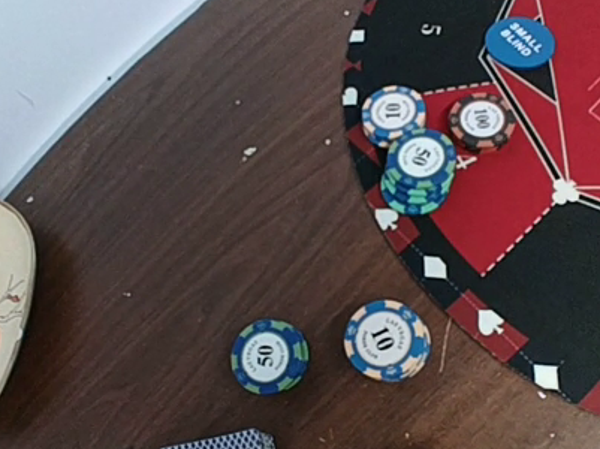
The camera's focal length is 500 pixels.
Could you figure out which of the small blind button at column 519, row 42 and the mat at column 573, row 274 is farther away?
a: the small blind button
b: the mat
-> a
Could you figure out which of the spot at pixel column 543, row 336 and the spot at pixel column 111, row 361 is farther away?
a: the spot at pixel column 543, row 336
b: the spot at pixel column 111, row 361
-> b
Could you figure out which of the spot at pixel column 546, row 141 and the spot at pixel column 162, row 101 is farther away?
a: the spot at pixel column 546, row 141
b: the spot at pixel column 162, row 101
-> b
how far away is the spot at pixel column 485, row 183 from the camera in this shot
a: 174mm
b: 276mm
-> b
